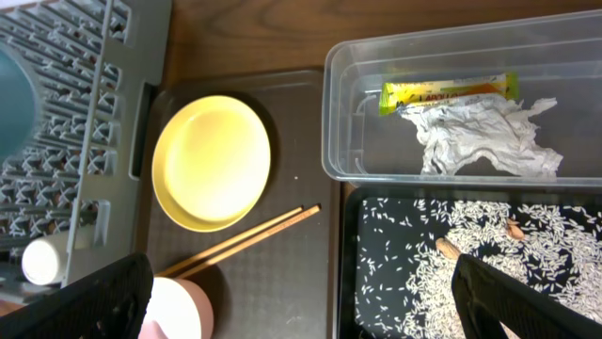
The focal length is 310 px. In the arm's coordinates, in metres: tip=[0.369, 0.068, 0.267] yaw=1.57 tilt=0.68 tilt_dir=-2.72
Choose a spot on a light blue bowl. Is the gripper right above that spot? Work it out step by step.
Light blue bowl: at (20, 94)
Going straight down, the gripper lands at: (375, 240)
Error right in the image ≈ -0.289 m
Error up in the image ≈ 0.131 m
Image right, in the arm's axes = (cos(yaw), sin(yaw)) = (cos(1.57), sin(1.57)) = (0.001, 1.000)
Image up, in the arm's axes = (-sin(yaw), cos(yaw)) = (-1.000, 0.001)
Move = error right × image right + error up × image up = -0.289 × (0.001, 1.000) + 0.131 × (-1.000, 0.001) = (-0.131, -0.289) m
Target = tip + move = (0.369, 0.068) + (-0.131, -0.289) = (0.238, -0.221) m
Length of the move = √((-0.131)² + (-0.289)²) = 0.317 m
Lined up (within 0.02 m)? 0.317 ≥ 0.02, so no
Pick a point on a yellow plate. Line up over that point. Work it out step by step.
Yellow plate: at (212, 151)
Going straight down, the gripper lands at: (375, 240)
Error right in the image ≈ -0.219 m
Error up in the image ≈ 0.119 m
Image right, in the arm's axes = (cos(yaw), sin(yaw)) = (cos(1.57), sin(1.57)) = (0.001, 1.000)
Image up, in the arm's axes = (-sin(yaw), cos(yaw)) = (-1.000, 0.001)
Move = error right × image right + error up × image up = -0.219 × (0.001, 1.000) + 0.119 × (-1.000, 0.001) = (-0.119, -0.219) m
Target = tip + move = (0.369, 0.068) + (-0.119, -0.219) = (0.250, -0.151) m
Length of the move = √((-0.119)² + (-0.219)²) = 0.249 m
Lined up already (within 0.02 m)? 0.249 ≥ 0.02, so no
